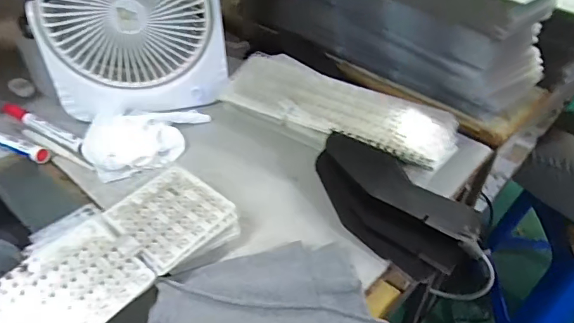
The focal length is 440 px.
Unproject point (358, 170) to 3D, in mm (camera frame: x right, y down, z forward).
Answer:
(66, 8, 402)

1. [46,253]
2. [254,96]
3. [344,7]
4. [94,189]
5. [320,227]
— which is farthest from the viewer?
[344,7]

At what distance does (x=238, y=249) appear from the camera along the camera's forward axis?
380mm

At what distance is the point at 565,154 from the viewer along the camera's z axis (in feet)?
2.824

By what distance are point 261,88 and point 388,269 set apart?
24.9cm

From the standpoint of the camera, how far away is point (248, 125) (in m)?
0.514

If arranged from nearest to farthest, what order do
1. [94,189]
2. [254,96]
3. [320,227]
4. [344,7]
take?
[320,227] < [94,189] < [254,96] < [344,7]

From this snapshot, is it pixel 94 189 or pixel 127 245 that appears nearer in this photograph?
pixel 127 245

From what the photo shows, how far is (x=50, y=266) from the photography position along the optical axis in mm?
324

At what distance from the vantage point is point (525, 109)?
549 millimetres

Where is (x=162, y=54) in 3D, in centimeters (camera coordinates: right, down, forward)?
(-14.1, -12.2, 49.7)

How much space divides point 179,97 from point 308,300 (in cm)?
30.0

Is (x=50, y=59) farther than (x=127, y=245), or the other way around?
(x=50, y=59)

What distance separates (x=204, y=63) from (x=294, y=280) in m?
0.283

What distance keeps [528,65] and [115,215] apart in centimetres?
48.0

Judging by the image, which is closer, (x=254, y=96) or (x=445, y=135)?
(x=445, y=135)

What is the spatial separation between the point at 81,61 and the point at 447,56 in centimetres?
40.4

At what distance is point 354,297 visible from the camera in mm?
337

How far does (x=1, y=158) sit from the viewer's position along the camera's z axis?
1.582 feet

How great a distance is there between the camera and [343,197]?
15.75 inches

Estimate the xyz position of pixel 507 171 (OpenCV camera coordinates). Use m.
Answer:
(0.393, 0.019, 0.779)

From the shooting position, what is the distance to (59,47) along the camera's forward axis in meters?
0.462

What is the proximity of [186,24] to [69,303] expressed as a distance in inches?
12.41
